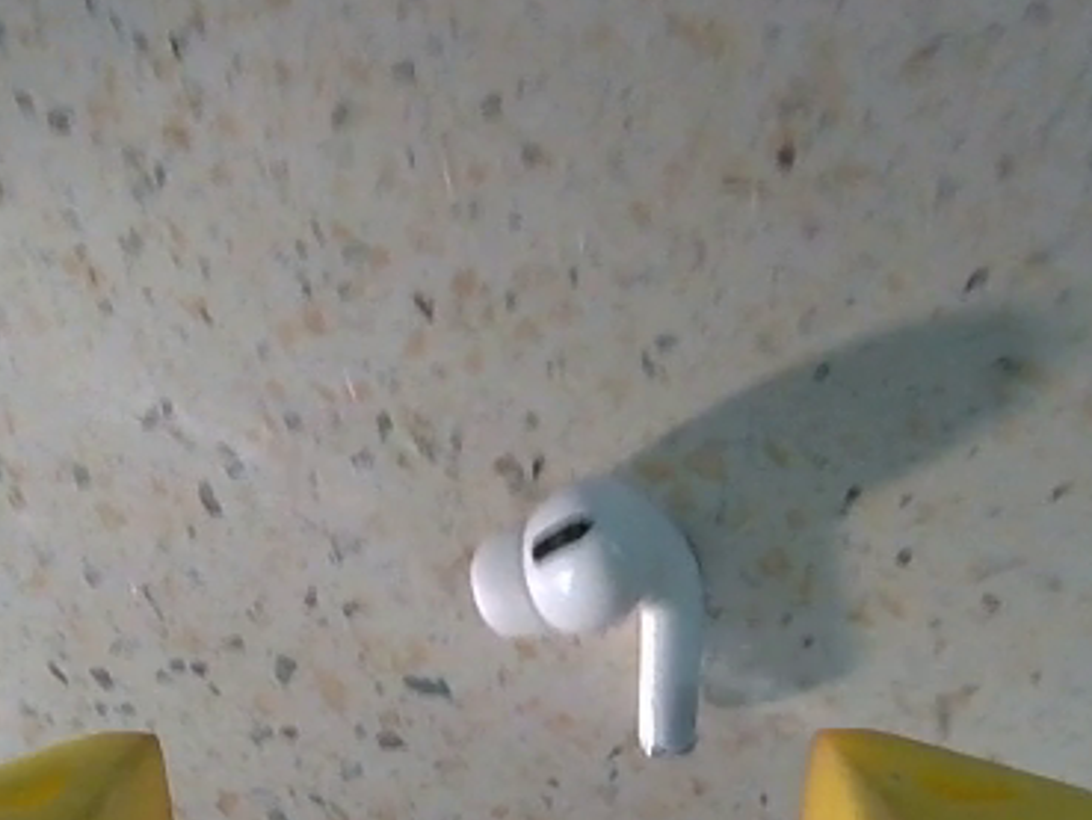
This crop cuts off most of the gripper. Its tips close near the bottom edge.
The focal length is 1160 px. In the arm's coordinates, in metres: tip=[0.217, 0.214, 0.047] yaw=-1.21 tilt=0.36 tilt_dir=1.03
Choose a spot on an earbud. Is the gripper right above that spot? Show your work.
Earbud: at (596, 555)
Going straight down, the gripper lands at: (543, 646)
Error right in the image ≈ 0.006 m
Error up in the image ≈ 0.011 m
Image right, in the arm's axes = (cos(yaw), sin(yaw)) = (cos(-1.21), sin(-1.21)) = (0.353, -0.936)
Image up, in the arm's axes = (-sin(yaw), cos(yaw)) = (0.936, 0.353)
Move = error right × image right + error up × image up = 0.006 × (0.353, -0.936) + 0.011 × (0.936, 0.353) = (0.012, -0.002) m
Target = tip + move = (0.217, 0.214) + (0.012, -0.002) = (0.229, 0.212) m
Length of the move = √(0.012² + (-0.002)²) = 0.012 m
Lined up (within 0.02 m)? 0.012 < 0.02, so yes
